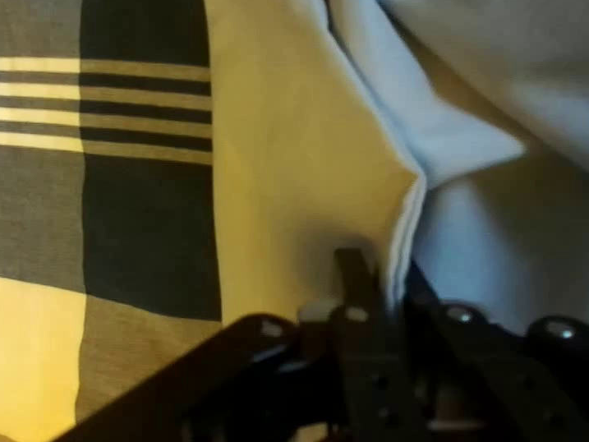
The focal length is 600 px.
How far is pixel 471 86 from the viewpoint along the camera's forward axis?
0.602 ft

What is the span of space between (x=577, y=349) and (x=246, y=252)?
0.114m

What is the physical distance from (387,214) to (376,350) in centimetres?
6.1

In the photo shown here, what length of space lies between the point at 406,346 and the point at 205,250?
11.1cm

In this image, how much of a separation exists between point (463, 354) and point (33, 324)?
8.42 inches

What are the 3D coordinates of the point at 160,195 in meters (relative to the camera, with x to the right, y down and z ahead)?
(-0.053, -0.010, 0.237)

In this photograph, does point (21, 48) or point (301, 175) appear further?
point (21, 48)

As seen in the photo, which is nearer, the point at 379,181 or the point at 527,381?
the point at 527,381

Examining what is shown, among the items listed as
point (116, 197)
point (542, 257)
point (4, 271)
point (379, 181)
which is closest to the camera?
point (379, 181)

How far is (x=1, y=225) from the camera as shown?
0.867 ft

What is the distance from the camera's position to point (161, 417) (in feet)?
0.307

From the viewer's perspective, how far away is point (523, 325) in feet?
0.620

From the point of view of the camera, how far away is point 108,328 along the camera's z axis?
0.252 metres

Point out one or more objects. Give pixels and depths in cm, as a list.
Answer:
- brown cloth [287, 118]: 18.1 cm

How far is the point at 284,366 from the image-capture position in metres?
0.118

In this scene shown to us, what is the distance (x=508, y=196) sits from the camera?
188 millimetres

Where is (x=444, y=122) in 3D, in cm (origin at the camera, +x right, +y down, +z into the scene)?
(4.4, -2.9, 18.2)

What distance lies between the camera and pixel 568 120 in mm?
174
